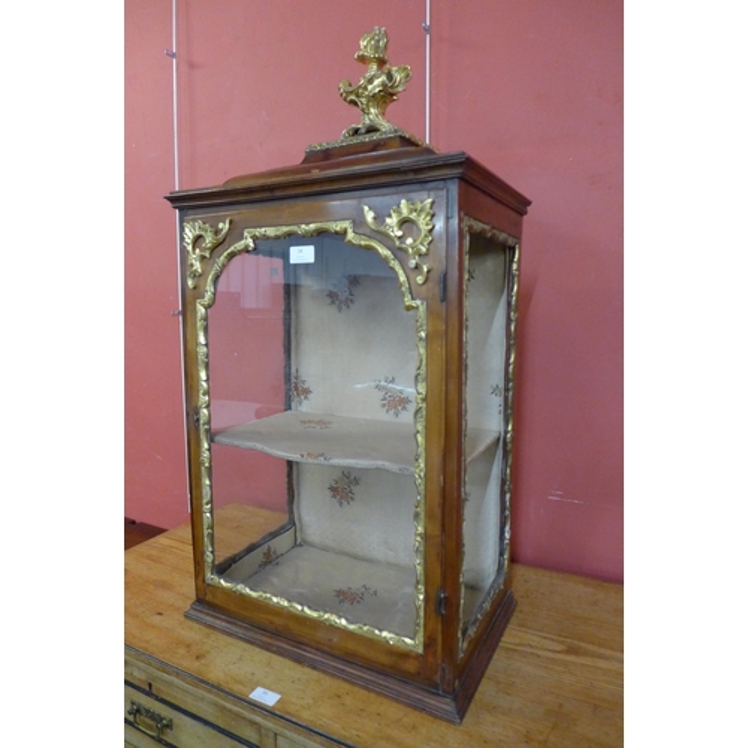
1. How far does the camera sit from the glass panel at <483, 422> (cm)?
110
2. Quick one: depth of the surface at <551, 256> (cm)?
128
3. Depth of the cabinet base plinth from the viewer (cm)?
103
